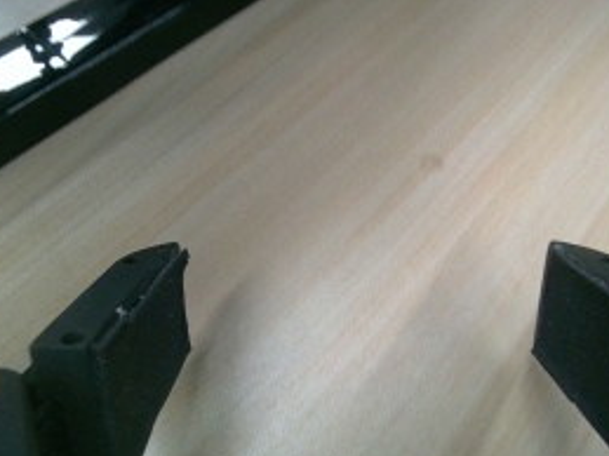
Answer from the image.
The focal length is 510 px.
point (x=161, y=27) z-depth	15.5 centimeters
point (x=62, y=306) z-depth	11.8 centimeters
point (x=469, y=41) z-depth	16.8 centimeters
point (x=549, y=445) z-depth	10.1 centimeters
